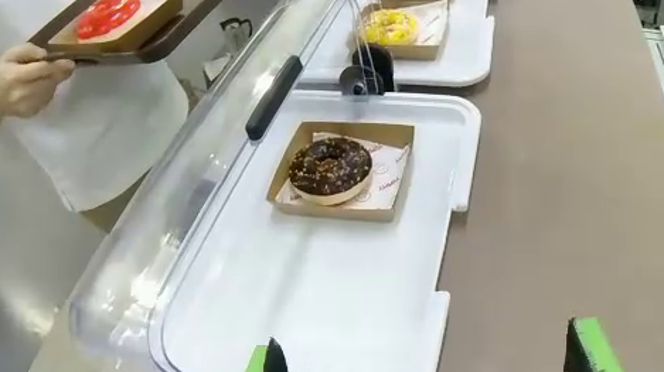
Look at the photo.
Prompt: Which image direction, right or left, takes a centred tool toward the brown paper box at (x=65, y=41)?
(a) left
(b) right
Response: (a) left

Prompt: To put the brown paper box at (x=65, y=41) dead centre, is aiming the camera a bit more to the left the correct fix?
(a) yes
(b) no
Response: (a) yes

